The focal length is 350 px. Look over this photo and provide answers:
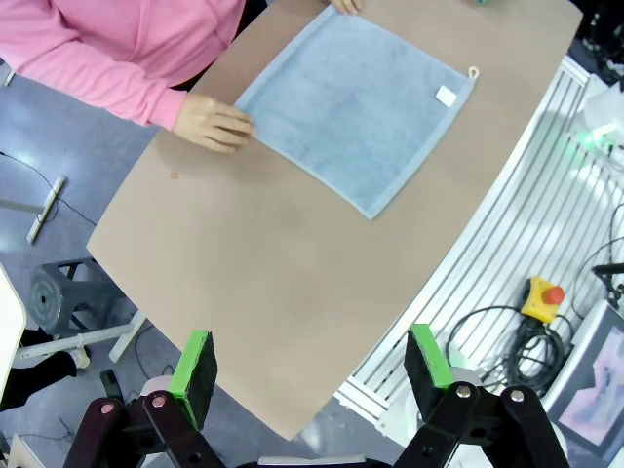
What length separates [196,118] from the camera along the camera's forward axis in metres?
0.556

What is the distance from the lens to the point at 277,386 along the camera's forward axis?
600 millimetres

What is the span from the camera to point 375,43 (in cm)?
62.2

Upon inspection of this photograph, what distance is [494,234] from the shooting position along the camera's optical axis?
0.694 m

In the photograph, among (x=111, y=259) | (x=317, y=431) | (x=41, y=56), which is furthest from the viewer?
(x=317, y=431)

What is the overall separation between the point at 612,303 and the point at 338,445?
1.263 m

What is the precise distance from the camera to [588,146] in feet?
2.157

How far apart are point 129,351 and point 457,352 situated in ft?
5.199

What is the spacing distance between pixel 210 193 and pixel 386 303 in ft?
1.244

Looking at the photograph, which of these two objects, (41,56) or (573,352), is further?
(573,352)

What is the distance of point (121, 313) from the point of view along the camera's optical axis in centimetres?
161.8

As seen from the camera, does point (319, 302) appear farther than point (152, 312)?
No

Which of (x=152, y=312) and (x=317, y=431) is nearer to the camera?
(x=152, y=312)

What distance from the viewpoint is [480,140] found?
580 mm

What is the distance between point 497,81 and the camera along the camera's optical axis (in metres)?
0.582

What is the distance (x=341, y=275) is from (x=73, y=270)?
1570 millimetres

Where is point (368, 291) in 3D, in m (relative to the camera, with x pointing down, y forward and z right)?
(0.086, 0.591, 0.097)

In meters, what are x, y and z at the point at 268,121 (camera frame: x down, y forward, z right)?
(-0.225, 0.641, -0.080)

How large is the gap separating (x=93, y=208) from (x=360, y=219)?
171.1 cm

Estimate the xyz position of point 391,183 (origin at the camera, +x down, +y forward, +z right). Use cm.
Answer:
(-9.8, 59.9, 14.0)

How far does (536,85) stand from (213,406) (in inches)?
67.78

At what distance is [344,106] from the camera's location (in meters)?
0.621

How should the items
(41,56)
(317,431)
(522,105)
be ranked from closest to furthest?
(41,56)
(522,105)
(317,431)
